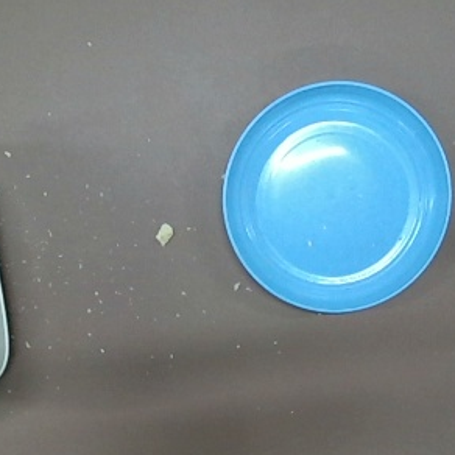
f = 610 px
To fit around the blue plate, the fingers should spread 20 centimeters.
